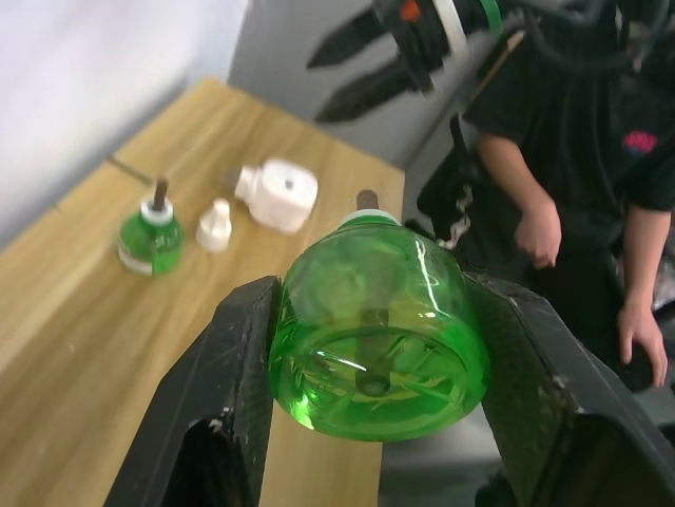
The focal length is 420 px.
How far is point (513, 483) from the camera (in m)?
0.07
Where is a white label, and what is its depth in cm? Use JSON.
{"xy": [134, 264], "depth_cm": 29.0}
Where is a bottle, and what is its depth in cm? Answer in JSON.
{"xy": [378, 356], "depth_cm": 7.8}
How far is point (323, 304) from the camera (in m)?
0.08
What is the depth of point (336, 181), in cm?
46.4
